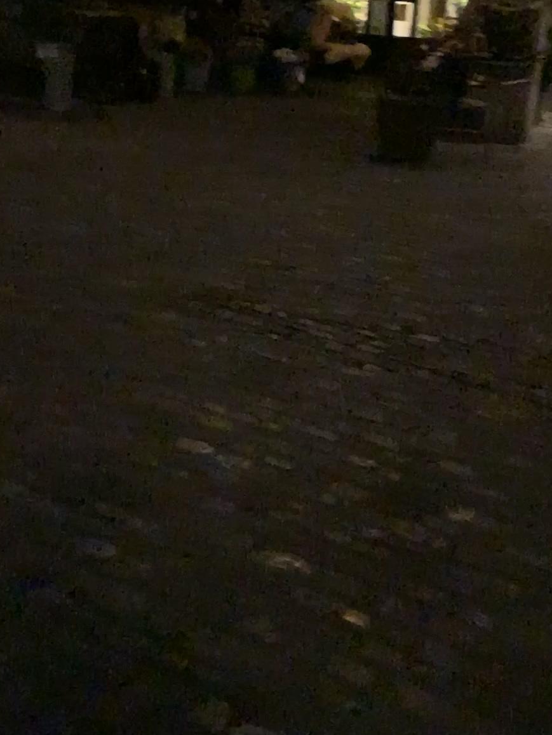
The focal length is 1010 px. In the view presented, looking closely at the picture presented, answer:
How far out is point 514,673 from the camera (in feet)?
6.75

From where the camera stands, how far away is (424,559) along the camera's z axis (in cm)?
243

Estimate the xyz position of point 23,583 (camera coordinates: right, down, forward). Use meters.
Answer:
(-0.53, 0.45, 2.19)

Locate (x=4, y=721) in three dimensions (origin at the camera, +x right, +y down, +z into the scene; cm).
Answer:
(-46, 60, 182)

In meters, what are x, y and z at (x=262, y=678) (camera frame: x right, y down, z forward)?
(-0.03, 0.59, 2.00)

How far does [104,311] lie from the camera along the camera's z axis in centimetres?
374

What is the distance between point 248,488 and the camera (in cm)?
268

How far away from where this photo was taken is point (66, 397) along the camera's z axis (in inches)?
120

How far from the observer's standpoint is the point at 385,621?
2187mm

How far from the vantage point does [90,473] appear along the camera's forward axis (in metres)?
2.65

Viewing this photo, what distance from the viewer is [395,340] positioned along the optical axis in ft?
12.4

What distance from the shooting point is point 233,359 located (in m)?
3.46
